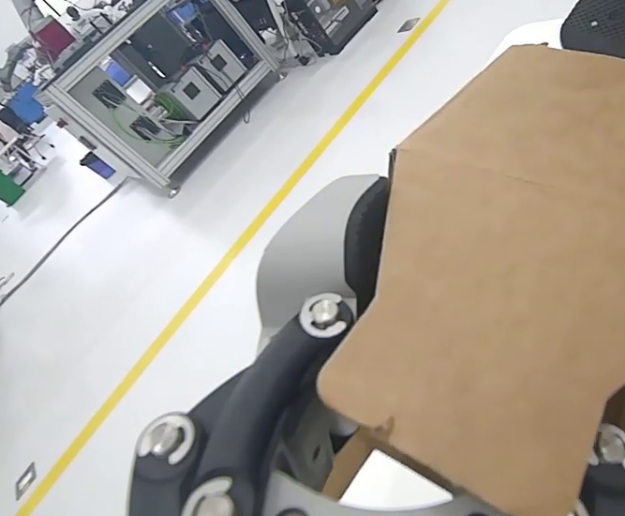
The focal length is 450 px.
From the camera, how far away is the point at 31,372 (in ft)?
8.922

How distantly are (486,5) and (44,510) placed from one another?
9.669ft

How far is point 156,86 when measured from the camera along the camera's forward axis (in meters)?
3.217

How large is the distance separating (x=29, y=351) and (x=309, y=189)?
2060 mm

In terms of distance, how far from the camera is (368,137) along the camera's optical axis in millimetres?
1983

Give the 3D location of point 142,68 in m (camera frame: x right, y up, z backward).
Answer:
(-1.180, 1.316, -3.178)

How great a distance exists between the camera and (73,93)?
2.655 meters

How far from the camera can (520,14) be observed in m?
1.832

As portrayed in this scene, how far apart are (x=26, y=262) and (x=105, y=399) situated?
8.609 feet

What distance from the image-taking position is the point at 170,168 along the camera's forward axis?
295.3 cm

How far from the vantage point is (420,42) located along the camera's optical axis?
2.243 meters

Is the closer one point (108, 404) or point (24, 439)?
point (108, 404)

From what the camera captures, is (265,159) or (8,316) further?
(8,316)

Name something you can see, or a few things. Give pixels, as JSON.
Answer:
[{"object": "carton", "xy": [585, 226]}]

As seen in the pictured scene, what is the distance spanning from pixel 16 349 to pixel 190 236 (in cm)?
149.4

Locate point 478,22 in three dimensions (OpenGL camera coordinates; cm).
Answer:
(80.2, 115.7, -200.8)

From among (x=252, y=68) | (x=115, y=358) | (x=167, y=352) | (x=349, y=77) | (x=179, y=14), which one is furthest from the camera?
(x=179, y=14)

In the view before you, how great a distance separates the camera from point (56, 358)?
103.03 inches
